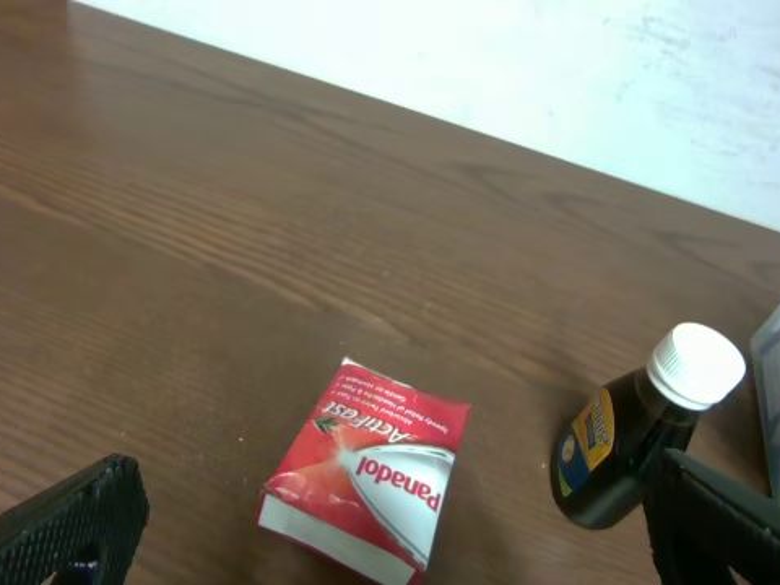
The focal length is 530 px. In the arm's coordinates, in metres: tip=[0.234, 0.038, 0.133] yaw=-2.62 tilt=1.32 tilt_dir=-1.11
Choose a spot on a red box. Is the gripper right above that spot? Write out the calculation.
Red box: at (355, 488)
Where the gripper would land: below the picture
Gap right in the picture: about 0.016 m
Gap up in the picture: about 0.062 m
Picture right, in the arm's axes = (cos(yaw), sin(yaw)) = (cos(-2.62), sin(-2.62)) = (-0.867, -0.498)
Picture up, in the arm's axes = (-sin(yaw), cos(yaw)) = (0.498, -0.867)
Move = gap right * picture right + gap up * picture up = 0.016 * (-0.867, -0.498) + 0.062 * (0.498, -0.867) = (0.017, -0.062) m
New position = tip + move = (0.234, 0.038) + (0.017, -0.062) = (0.251, -0.024) m
Distance to move = sqrt(0.017^2 + (-0.062)^2) = 0.064 m
Lined up (within 0.02 m)? 0.064 >= 0.02, so no
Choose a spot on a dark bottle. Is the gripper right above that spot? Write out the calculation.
Dark bottle: at (636, 421)
Where the gripper would land: below the picture
Gap right in the picture: about 0.129 m
Gap up in the picture: about 0.084 m
Picture right, in the arm's axes = (cos(yaw), sin(yaw)) = (cos(-2.62), sin(-2.62)) = (-0.867, -0.498)
Picture up, in the arm's axes = (-sin(yaw), cos(yaw)) = (0.498, -0.867)
Move = gap right * picture right + gap up * picture up = 0.129 * (-0.867, -0.498) + 0.084 * (0.498, -0.867) = (-0.070, -0.137) m
New position = tip + move = (0.234, 0.038) + (-0.070, -0.137) = (0.164, -0.099) m
Distance to move = sqrt((-0.070)^2 + (-0.137)^2) = 0.154 m
Lined up (within 0.02 m)? 0.154 >= 0.02, so no
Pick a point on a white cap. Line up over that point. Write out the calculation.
White cap: at (694, 368)
Where the gripper would land: below the picture
Gap right in the picture: about 0.133 m
Gap up in the picture: about 0.085 m
Picture right, in the arm's axes = (cos(yaw), sin(yaw)) = (cos(-2.62), sin(-2.62)) = (-0.867, -0.498)
Picture up, in the arm's axes = (-sin(yaw), cos(yaw)) = (0.498, -0.867)
Move = gap right * picture right + gap up * picture up = 0.133 * (-0.867, -0.498) + 0.085 * (0.498, -0.867) = (-0.073, -0.140) m
New position = tip + move = (0.234, 0.038) + (-0.073, -0.140) = (0.161, -0.102) m
Distance to move = sqrt((-0.073)^2 + (-0.140)^2) = 0.158 m
Lined up already (within 0.02 m)? 0.158 >= 0.02, so no
